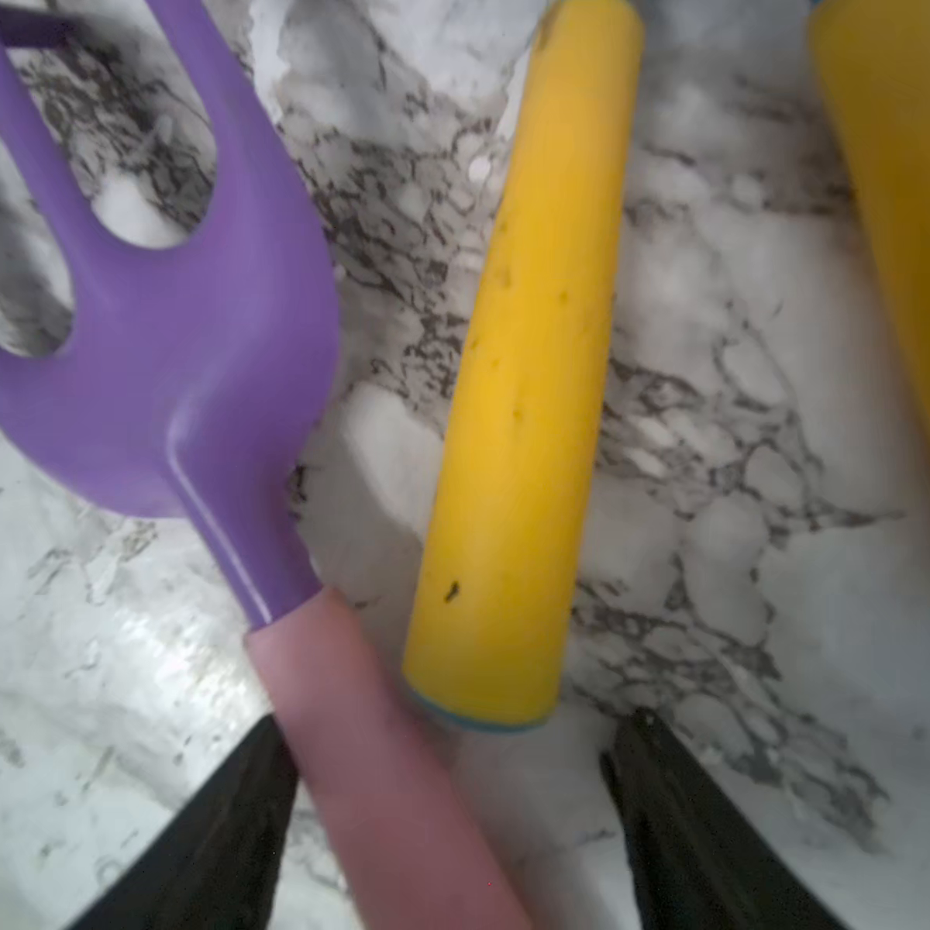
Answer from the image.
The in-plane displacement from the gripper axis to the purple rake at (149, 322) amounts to 49mm left and 68mm up.
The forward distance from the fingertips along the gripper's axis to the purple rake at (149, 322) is 19mm.
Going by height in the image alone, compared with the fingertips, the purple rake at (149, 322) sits higher.
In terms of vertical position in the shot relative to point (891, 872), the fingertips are further up.
